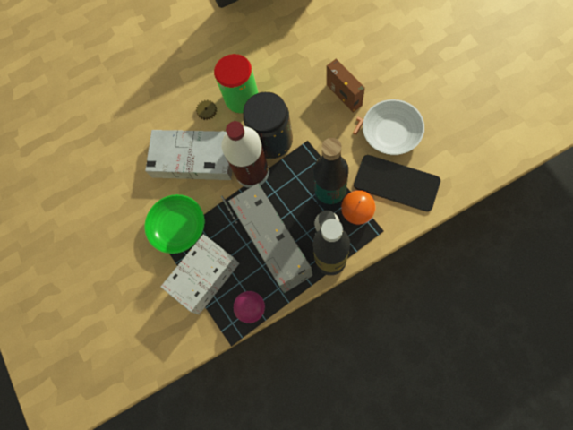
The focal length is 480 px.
[request] What's the distance from my viewpoint to the can at pixel [235, 81]? Answer in millimeters. A rough figure will do. Reply in plain English.
[reply] Estimated at 908 mm.
[request] Report the depth value at the jar at pixel [269, 123]. Answer in millimeters. A rough figure will do. Reply in plain English.
[reply] I'd say 858 mm.
[request] Quick check: how far is the jar at pixel [269, 123] from the can at pixel [235, 81]? Answer in millimeters. A rough figure will do. Reply in plain English.
[reply] They're about 122 mm apart.
[request] So is the box at pixel [271, 237] further from the camera than 1500 mm, would you say? (yes/no)
[reply] No.
[request] Is point [120, 94] further away from the camera than point [344, 203]? (yes/no)
[reply] Yes.
[request] Between point [340, 331] and point [72, 7], what's closest to the camera? Reply in plain English.
[reply] Looks like point [72, 7].
